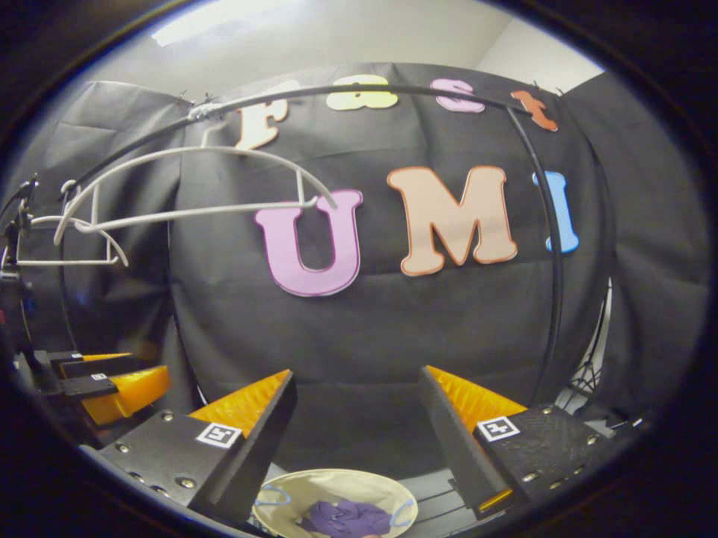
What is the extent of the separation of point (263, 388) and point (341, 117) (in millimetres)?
781

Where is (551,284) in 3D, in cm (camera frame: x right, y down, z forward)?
(56.4, 4.6, 53.5)

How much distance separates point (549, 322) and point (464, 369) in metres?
0.311

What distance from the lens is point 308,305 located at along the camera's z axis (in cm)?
62.9

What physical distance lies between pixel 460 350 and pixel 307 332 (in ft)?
1.397

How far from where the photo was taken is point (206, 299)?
550 mm

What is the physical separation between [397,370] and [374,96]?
3.153 ft

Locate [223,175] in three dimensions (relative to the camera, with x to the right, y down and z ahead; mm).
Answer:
(-443, -351, 643)

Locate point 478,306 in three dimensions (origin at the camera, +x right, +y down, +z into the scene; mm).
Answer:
(318, 112, 577)

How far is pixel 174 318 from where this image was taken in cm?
52.8

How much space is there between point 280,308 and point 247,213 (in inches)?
12.39

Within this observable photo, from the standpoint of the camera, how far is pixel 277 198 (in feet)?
2.059

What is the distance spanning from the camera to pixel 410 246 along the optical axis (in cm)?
59.0

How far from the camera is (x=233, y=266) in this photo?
0.599m

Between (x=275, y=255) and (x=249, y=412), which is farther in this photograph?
(x=275, y=255)

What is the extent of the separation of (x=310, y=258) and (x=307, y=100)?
0.620 metres

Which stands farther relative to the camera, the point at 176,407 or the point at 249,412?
the point at 176,407

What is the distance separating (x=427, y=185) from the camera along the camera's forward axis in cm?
55.8

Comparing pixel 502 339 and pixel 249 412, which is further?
pixel 502 339

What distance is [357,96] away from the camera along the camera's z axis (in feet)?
1.963

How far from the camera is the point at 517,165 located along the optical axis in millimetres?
551
